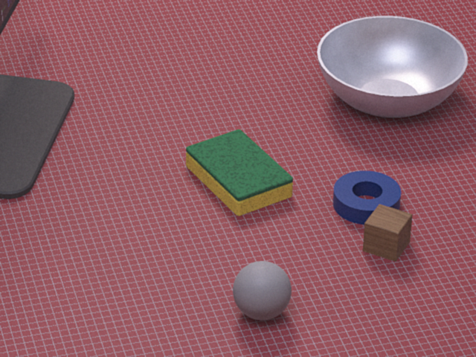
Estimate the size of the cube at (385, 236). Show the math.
True span ≈ 5.0 cm
Endpoints: (379, 256), (394, 209)
Span in pixels = √((394 - 379)² + (256 - 209)²) = 49 px
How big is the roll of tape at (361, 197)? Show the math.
True span ≈ 7.0 cm
Endpoints: (333, 197), (400, 197)
Span in pixels = 400 - 333 = 67 px
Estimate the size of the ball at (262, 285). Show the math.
True span ≈ 5.5 cm
Endpoints: (262, 261), (262, 319)
Span in pixels = 319 - 261 = 58 px
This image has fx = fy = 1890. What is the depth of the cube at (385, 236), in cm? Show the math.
Distance from the camera = focal length × true span / span in pixels = 1890 × 5.0 / 49 = 192.9 cm
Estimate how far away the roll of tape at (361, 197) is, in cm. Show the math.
Distance from the camera = focal length × true span / span in pixels = 1890 × 7.0 / 67 = 197.5 cm
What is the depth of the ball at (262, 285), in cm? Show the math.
Distance from the camera = focal length × true span / span in pixels = 1890 × 5.5 / 58 = 179.2 cm
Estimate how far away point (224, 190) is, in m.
1.97
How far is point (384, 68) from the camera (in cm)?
218.9
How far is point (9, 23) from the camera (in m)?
2.27
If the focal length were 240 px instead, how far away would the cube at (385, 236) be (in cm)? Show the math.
Distance from the camera = focal length × true span / span in pixels = 240 × 5.0 / 49 = 24.5 cm
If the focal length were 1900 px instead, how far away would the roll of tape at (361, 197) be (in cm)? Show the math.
Distance from the camera = focal length × true span / span in pixels = 1900 × 7.0 / 67 = 198.5 cm
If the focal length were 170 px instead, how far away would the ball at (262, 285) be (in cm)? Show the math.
Distance from the camera = focal length × true span / span in pixels = 170 × 5.5 / 58 = 16.1 cm
